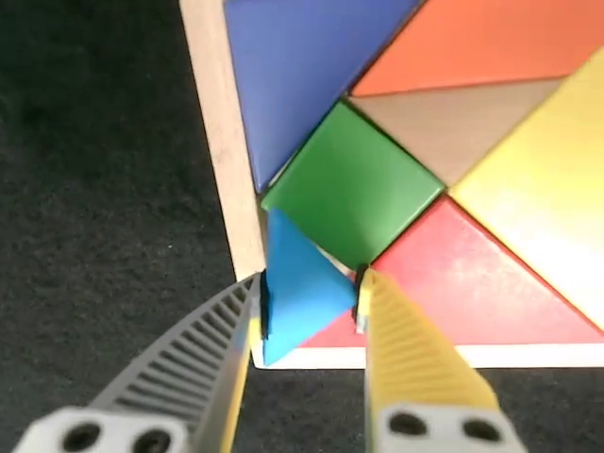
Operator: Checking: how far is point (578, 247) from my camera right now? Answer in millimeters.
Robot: ~114 mm.
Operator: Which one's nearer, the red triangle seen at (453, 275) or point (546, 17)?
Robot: Point (546, 17).
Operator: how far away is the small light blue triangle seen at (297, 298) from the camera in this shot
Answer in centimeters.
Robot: ~11.5 cm.
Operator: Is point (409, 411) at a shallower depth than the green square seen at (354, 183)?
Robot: Yes.
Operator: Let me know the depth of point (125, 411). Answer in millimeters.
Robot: ~77 mm.
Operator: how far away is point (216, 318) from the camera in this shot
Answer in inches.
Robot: ~4.0 in.
